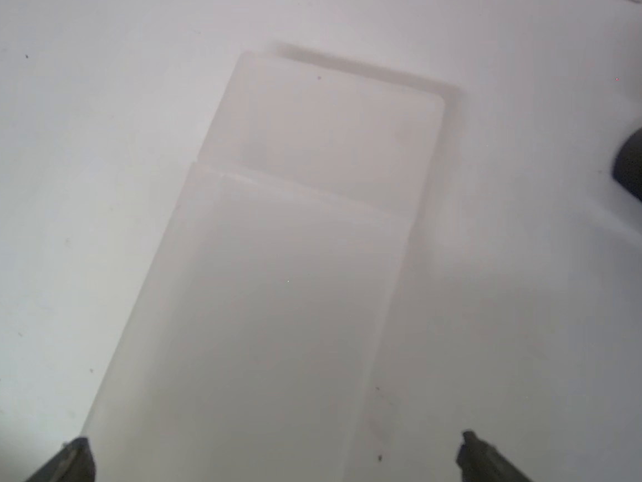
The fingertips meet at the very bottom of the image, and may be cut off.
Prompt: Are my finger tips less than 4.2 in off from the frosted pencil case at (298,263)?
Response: yes

